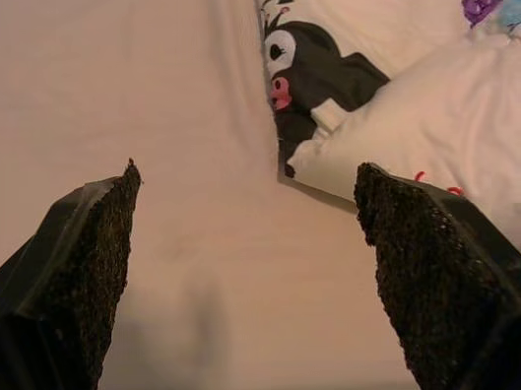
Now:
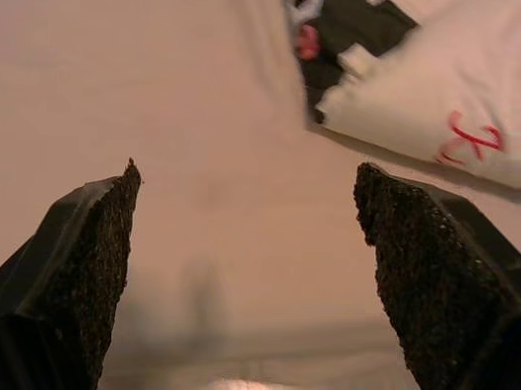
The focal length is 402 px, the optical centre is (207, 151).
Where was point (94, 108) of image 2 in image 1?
[69, 157]
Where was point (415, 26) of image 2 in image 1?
[387, 81]
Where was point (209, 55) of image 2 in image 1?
[186, 105]
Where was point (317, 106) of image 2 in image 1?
[289, 161]
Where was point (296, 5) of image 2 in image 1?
[273, 57]
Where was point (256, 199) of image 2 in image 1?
[225, 253]
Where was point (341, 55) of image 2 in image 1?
[315, 110]
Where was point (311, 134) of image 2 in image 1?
[285, 187]
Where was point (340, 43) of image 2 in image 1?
[314, 98]
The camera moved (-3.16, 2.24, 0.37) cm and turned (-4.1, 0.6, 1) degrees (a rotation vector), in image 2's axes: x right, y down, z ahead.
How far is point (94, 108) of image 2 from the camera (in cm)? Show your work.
In image 1: (69, 157)
Lens distortion: small
With the camera's turn undone = (69, 157) rotated by (4.1, -0.6, -1) degrees = (64, 131)
Disparity in x = 64 − 94 = -30 px
Pixels from centre = 64 − 207 = -143 px
Depth = (focal length × move right − pixels from centre × move ahead) / disparity = (402 × (-3.16) − (-143) × 0.37) / (-30) = (-1270.32 − (-52.91)) / (-30) = -1217.41 / (-30) = 40.6 cm
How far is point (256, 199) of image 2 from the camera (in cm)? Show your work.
In image 1: (225, 253)
Lens distortion: small
With the camera's turn undone = (225, 253) rotated by (4.1, -0.6, -1) degrees = (222, 223)
Disparity in x = 222 − 256 = -34 px
Pixels from centre = 222 − 207 = 15 px
Depth = (focal length × move right − pixels from centre × move ahead) / disparity = (402 × (-3.16) − 15 × 0.37) / (-34) = (-1270.32 − 5.55) / (-34) = -1275.87 / (-34) = 37.5 cm
